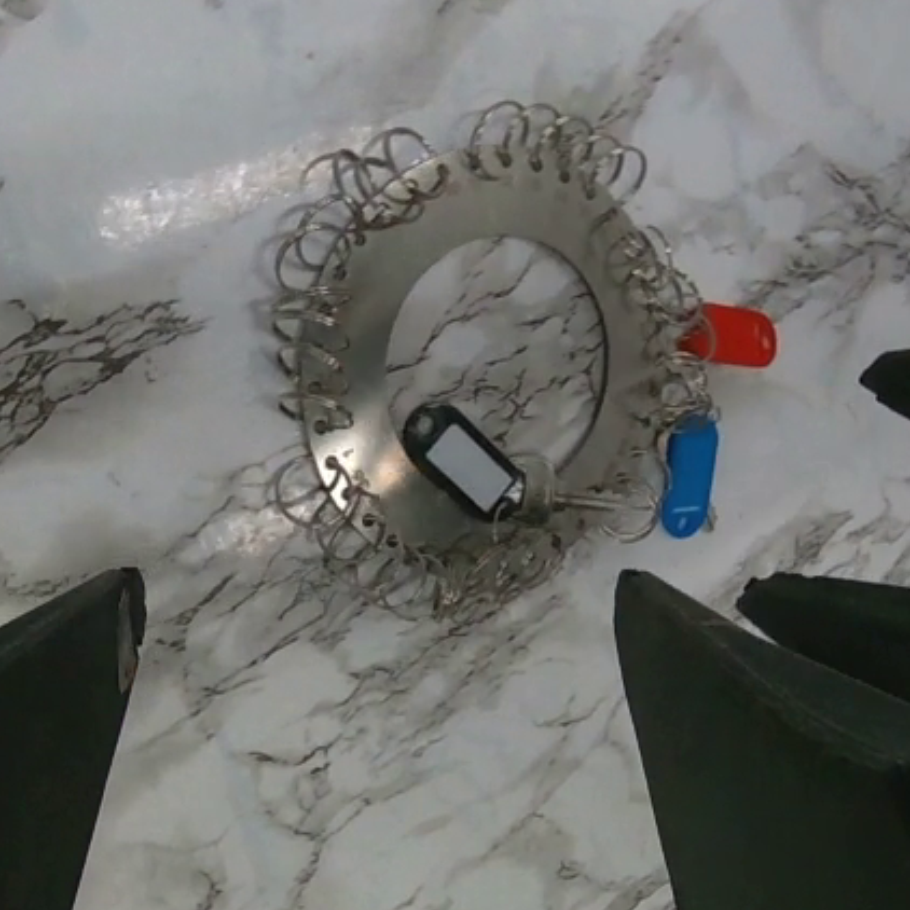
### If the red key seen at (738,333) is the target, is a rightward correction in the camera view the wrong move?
no

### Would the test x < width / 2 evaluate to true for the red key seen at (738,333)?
no

